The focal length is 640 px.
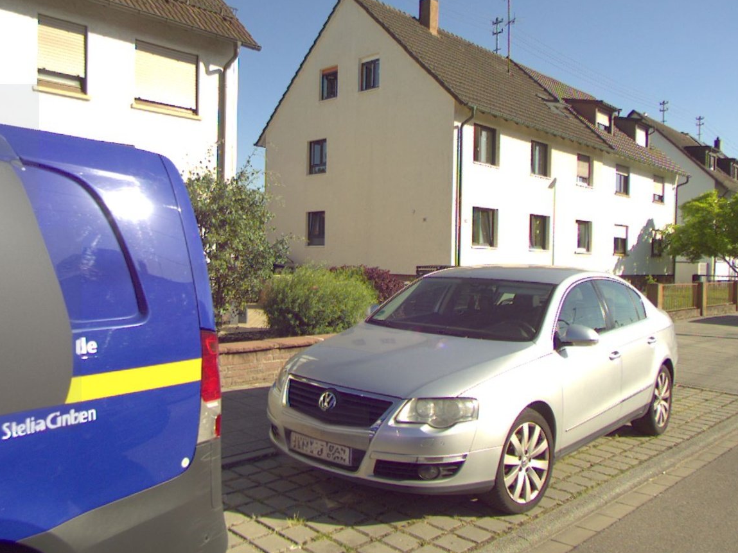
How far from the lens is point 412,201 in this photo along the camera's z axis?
863 inches

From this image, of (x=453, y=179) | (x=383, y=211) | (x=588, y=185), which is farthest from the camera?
(x=588, y=185)

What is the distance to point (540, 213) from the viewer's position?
84.2ft

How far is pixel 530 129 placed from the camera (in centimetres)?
2442

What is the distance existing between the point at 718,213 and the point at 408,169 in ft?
59.5

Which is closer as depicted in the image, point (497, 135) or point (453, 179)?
point (453, 179)

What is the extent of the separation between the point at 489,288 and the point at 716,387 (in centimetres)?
485

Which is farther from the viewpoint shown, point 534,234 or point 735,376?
point 534,234

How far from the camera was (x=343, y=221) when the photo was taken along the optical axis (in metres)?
23.9

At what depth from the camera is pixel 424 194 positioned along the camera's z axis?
2159 cm

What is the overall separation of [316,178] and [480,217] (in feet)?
21.1

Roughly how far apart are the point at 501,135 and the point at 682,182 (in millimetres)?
26677

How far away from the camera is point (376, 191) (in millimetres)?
22861

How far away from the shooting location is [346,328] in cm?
503

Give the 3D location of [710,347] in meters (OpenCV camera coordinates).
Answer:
(5.96, 1.20, 12.51)

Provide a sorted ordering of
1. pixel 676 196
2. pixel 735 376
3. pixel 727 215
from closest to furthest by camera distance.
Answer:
pixel 735 376, pixel 727 215, pixel 676 196

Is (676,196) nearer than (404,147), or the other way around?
(404,147)

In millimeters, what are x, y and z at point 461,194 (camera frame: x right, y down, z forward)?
(2866, -2531, 21040)

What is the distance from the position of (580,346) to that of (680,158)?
120ft

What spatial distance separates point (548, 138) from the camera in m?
25.6

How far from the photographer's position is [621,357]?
5179 millimetres

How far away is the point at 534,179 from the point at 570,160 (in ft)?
10.5

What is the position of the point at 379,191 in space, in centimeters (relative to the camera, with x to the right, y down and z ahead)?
(33, -289, 2274)
